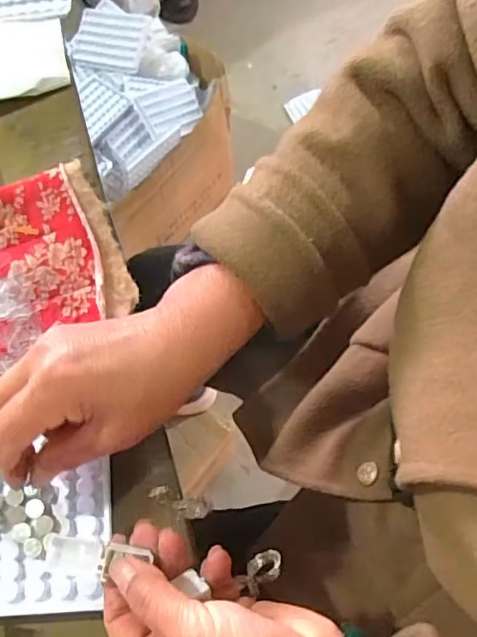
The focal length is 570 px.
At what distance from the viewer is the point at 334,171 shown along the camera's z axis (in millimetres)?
320

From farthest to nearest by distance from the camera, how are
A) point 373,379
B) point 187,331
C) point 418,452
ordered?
point 373,379, point 187,331, point 418,452

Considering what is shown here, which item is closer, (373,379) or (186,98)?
(373,379)

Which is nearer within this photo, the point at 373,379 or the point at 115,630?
the point at 115,630

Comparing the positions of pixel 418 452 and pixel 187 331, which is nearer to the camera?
pixel 418 452

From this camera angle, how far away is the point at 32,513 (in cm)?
32.3

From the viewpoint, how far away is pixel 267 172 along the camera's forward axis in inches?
12.74

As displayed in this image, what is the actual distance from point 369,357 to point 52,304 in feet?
0.729

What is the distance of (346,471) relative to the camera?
38.6 cm

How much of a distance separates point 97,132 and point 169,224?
0.226 metres

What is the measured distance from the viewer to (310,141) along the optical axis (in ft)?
1.073

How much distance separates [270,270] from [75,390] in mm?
117

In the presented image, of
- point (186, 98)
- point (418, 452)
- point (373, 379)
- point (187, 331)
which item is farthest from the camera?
point (186, 98)

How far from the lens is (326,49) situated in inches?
60.07

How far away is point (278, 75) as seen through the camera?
149.0 centimetres

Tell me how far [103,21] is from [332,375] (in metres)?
0.862

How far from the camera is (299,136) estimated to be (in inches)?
13.07

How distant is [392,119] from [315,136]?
0.038 m

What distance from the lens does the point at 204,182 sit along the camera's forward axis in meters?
1.158

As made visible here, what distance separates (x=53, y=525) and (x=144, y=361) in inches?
4.78

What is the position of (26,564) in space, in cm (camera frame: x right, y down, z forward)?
(-12.7, 14.8, 31.6)

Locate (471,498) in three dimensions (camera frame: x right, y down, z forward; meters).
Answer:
(0.095, 0.076, 0.242)

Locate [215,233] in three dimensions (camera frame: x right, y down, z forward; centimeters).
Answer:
(-1.4, -4.3, 31.5)
